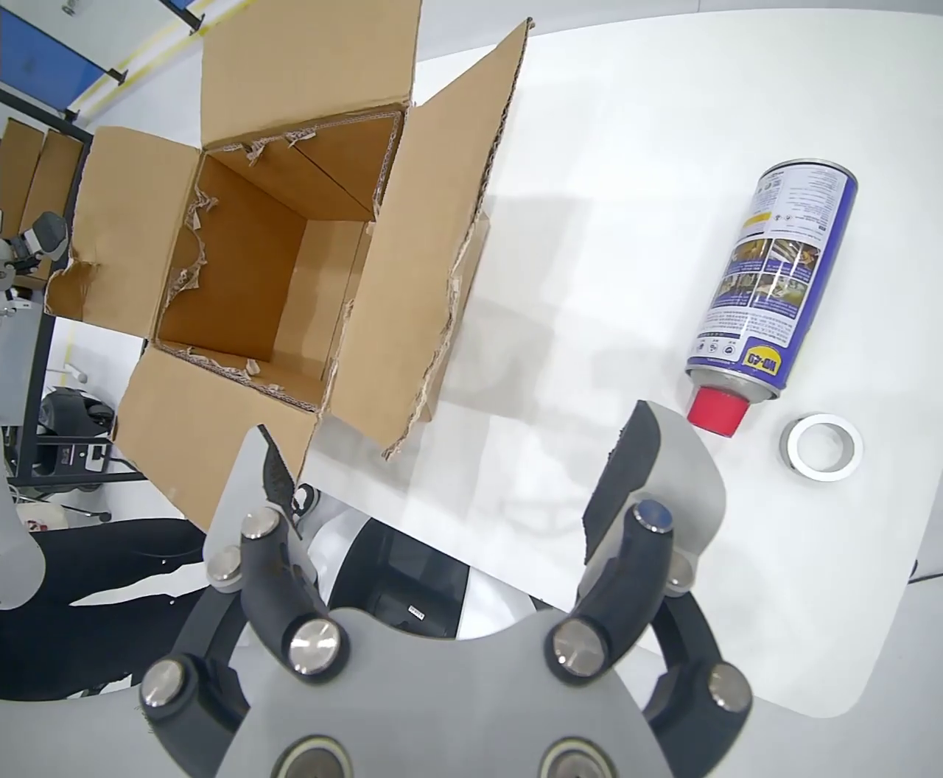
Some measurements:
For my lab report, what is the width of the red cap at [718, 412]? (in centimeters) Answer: 3.6 cm.
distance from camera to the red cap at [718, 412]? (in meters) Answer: 0.249 m.
